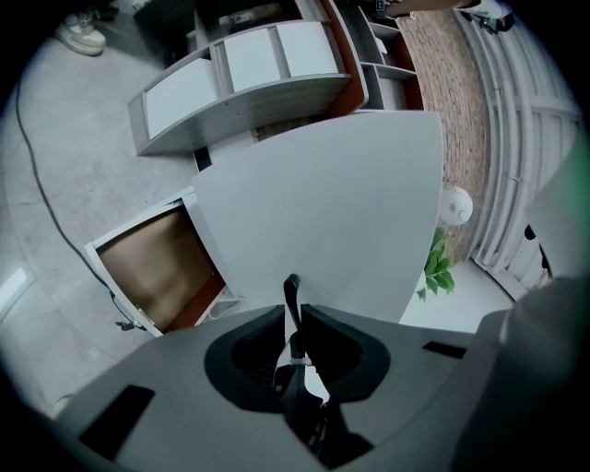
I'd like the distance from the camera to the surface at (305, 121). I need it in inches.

23.1 in.

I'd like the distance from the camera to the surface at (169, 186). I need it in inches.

17.3 in.

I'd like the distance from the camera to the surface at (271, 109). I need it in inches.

15.2 in.

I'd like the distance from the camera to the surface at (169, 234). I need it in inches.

12.8 in.

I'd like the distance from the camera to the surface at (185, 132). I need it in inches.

12.6 in.

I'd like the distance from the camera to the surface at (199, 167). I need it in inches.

24.7 in.

